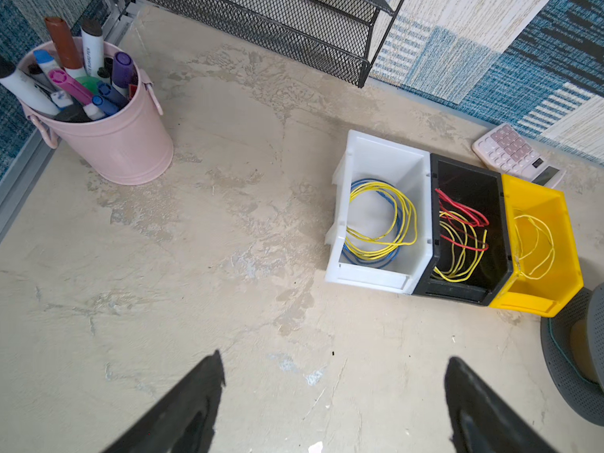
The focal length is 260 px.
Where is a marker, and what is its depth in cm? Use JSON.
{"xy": [58, 28], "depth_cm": 22.7}
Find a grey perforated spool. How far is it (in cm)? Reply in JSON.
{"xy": [581, 393], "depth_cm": 40.8}
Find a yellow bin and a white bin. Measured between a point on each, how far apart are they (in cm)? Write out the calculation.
Yellow bin: at (542, 296), depth ≈ 40.2 cm
White bin: at (376, 158), depth ≈ 37.6 cm
Difference in the image plane ≈ 32.1 cm
Depth difference = 40.2 - 37.6 = 2.6 cm
Distance = √(difference in the image plane² + depth difference²) = √(32.1² + 2.6²) = 32.2 cm
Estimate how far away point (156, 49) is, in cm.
40.2
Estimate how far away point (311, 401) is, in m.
0.312
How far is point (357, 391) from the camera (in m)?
0.328
